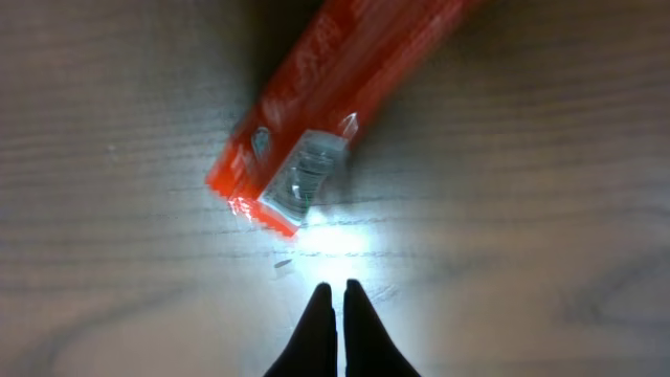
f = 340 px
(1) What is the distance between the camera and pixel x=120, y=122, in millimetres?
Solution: 100 mm
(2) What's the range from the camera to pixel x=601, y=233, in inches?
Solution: 4.8 in
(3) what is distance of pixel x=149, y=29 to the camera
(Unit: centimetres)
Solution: 8.9 cm
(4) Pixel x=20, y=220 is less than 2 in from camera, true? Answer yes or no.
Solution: no
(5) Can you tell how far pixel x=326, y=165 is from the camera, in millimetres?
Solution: 97 mm
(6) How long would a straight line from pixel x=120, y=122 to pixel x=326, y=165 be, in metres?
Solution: 0.062 m
